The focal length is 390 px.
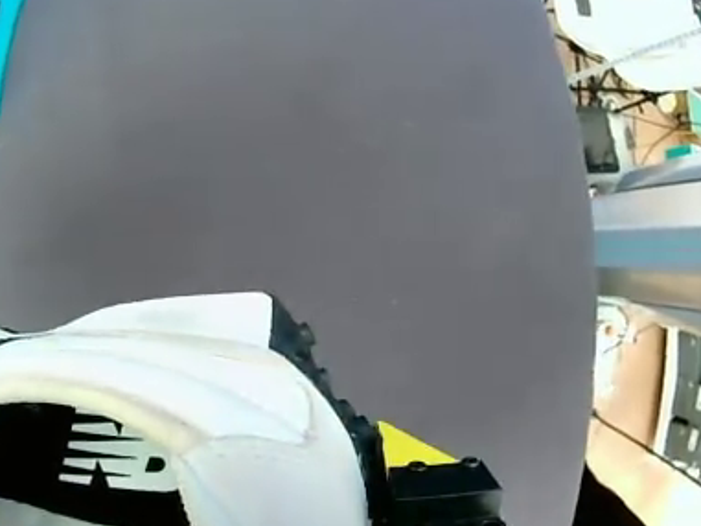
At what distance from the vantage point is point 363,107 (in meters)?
0.335

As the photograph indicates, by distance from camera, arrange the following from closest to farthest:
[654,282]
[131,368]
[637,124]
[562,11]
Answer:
1. [131,368]
2. [654,282]
3. [562,11]
4. [637,124]

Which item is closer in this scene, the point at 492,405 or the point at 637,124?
the point at 492,405

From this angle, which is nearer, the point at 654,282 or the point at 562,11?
the point at 654,282

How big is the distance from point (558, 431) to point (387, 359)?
25.0 centimetres

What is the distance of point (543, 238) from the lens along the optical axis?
1.232ft

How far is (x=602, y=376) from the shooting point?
130.3 cm

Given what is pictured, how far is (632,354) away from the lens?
1349mm

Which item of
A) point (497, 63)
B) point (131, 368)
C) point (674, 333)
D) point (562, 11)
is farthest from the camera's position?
point (674, 333)

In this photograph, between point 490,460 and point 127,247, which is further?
point 490,460

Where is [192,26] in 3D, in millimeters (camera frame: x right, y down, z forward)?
(-150, -227, 300)

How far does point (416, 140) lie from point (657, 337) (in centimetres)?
179.8

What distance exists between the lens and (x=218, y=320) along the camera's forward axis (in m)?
0.111

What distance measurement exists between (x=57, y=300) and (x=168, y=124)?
0.621ft

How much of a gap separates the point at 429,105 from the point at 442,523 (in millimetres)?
353

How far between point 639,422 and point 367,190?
1934mm

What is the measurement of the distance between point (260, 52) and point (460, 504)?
14.29 inches

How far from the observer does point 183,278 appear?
30.6 cm

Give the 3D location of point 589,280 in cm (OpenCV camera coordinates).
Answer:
(27.7, 1.8, 39.1)

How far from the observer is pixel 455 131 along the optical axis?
13.91 inches

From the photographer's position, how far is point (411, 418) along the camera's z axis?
350 mm

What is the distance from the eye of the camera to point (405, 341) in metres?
0.347

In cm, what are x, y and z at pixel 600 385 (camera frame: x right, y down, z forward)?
(103.0, 49.3, 130.3)
